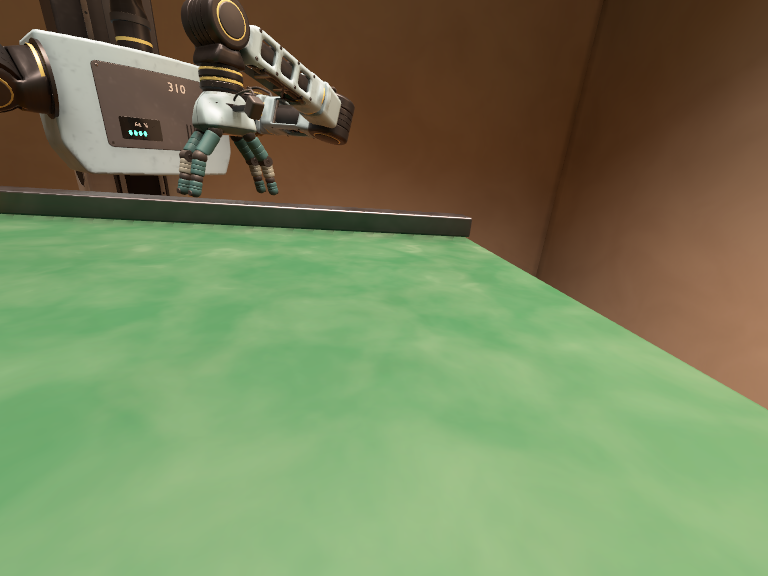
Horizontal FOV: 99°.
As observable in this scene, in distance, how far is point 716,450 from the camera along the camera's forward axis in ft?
0.350

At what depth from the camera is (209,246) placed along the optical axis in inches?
11.64

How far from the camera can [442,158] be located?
2262 mm

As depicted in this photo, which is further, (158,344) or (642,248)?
(642,248)

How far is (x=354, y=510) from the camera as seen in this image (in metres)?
0.079

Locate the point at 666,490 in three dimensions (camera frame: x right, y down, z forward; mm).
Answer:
(78, 56, 91)

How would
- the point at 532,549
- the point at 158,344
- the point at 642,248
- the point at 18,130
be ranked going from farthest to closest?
the point at 18,130 > the point at 642,248 > the point at 158,344 > the point at 532,549

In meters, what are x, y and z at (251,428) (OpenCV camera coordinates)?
(-0.041, 0.043, 0.101)

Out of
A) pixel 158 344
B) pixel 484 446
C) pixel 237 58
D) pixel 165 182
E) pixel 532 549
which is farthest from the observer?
pixel 165 182

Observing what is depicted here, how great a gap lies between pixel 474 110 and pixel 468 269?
89.95 inches

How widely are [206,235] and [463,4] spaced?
2412 mm

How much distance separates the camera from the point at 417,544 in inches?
2.87

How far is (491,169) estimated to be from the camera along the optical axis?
2332 mm

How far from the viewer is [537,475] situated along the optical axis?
92 millimetres

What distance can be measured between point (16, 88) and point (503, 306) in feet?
2.640

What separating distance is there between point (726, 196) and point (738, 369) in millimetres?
719

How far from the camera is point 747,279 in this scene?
130.6cm

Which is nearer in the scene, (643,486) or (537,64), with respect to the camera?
(643,486)

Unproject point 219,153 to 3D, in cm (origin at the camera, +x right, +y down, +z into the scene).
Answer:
(-40.0, -32.7, 79.6)

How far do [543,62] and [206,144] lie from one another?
2.459 meters

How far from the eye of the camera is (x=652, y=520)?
3.24 inches

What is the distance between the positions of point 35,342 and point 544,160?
2.742m
